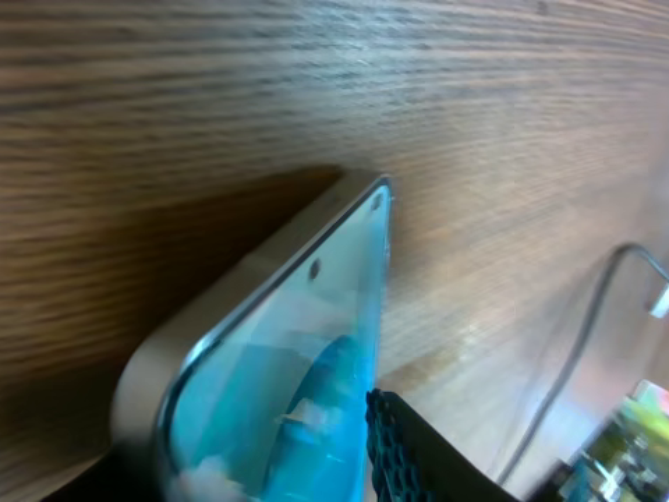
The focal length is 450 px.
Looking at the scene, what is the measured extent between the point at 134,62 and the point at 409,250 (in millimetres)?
86

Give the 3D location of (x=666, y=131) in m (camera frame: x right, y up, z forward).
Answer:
(0.171, 0.062, 0.249)

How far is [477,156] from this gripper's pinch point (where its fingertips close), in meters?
0.086

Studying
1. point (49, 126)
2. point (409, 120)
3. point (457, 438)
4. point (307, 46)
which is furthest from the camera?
point (457, 438)

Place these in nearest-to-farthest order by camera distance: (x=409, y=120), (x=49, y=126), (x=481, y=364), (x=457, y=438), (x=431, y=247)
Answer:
(x=49, y=126)
(x=409, y=120)
(x=431, y=247)
(x=481, y=364)
(x=457, y=438)

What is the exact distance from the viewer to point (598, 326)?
350mm

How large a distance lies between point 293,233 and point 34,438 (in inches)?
2.23

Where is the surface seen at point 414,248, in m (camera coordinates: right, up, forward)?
(0.022, 0.001, 0.128)

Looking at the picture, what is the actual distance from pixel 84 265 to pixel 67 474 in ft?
0.141

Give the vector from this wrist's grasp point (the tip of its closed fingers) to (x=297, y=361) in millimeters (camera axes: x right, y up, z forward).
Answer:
(3, 13, -11)

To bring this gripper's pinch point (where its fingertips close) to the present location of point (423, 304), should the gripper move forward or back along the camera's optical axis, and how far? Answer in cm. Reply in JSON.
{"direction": "forward", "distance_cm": 5.1}

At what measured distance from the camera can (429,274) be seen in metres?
0.141

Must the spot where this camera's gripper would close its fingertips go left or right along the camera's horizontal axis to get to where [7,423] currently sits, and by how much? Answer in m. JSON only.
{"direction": "left", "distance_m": 0.042}

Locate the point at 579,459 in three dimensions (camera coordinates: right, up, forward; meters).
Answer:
(0.326, -0.280, 0.634)

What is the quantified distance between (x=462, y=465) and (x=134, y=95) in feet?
0.229

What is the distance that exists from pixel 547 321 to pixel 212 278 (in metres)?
0.216

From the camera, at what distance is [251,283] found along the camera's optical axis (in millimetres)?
71

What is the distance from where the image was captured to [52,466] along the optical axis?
7.6cm

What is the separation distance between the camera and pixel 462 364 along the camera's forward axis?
0.191m

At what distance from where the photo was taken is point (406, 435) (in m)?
0.076

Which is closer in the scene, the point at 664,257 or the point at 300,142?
the point at 300,142

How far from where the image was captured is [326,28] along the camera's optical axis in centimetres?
7.9

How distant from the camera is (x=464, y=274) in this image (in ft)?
0.514

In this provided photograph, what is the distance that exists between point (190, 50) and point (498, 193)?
0.113 metres

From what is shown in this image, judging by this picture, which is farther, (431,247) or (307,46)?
(431,247)

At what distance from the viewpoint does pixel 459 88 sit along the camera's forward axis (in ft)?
0.367
